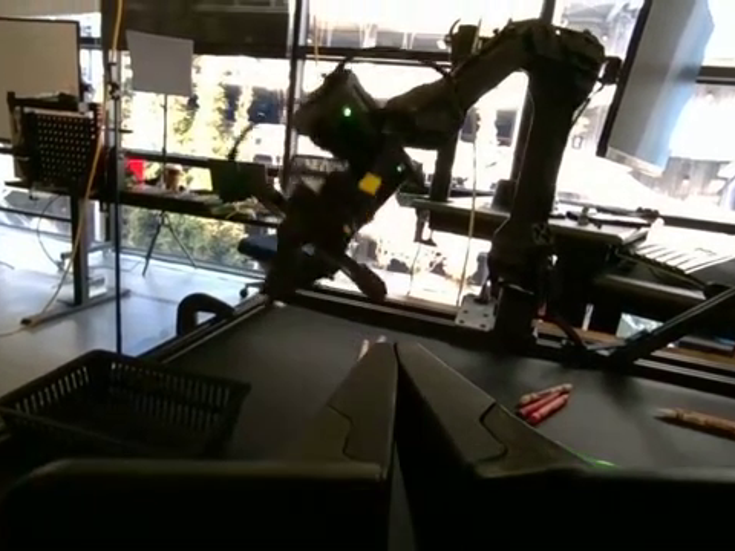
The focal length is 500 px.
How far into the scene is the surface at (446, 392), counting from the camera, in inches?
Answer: Estimated at 3.1 in.
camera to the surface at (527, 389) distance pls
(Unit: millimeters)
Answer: It's roughly 597 mm from the lens.
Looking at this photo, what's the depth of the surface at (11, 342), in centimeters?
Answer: About 232.0 cm.
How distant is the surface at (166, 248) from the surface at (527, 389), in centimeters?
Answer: Roughly 349.6 cm.
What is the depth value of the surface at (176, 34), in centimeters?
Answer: Around 328.8 cm.
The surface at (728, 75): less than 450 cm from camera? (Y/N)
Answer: Y.
